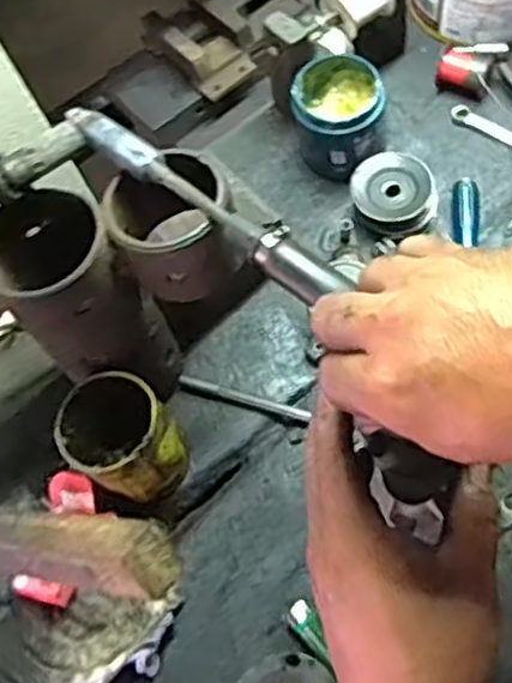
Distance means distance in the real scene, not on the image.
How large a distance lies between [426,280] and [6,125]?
25.89 inches

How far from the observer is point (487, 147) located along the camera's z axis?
825 mm

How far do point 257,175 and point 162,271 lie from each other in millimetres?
234

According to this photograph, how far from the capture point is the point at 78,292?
0.604m

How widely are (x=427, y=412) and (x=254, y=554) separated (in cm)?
43.9

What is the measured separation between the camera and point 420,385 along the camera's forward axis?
317 mm

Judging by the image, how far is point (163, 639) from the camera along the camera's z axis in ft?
2.314

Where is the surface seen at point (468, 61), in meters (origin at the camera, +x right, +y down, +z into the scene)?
(0.232, -0.306, 0.830)

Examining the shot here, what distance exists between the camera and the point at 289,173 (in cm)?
85.4

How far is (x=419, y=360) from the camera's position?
0.318m

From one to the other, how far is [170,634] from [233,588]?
55 millimetres

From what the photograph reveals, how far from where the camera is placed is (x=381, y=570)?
39.4cm

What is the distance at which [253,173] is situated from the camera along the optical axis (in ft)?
2.793

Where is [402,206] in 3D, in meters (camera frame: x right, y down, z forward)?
(0.144, -0.133, 0.779)

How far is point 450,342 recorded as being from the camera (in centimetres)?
31.4

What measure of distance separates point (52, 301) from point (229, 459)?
9.33 inches

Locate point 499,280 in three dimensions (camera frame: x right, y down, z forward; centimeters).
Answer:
(9.9, -2.5, 32.1)
